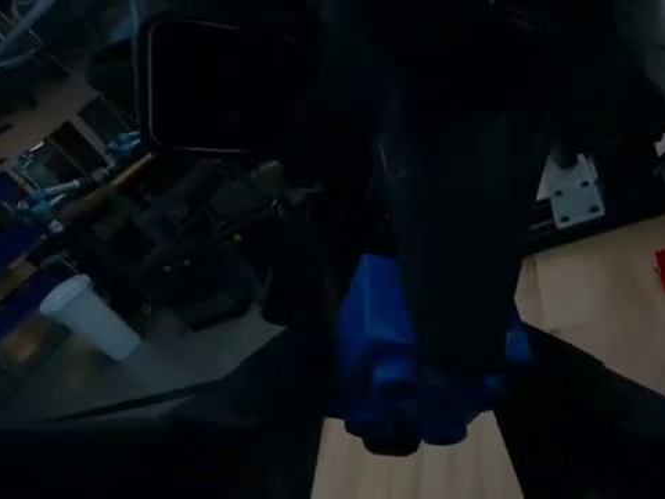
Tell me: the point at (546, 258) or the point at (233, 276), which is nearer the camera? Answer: the point at (546, 258)
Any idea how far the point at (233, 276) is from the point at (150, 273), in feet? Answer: 1.8 feet
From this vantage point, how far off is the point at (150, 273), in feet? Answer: 9.5 feet
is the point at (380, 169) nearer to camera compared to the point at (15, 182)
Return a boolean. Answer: true
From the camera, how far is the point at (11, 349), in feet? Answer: 12.8 feet
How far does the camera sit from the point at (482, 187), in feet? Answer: 0.3 feet
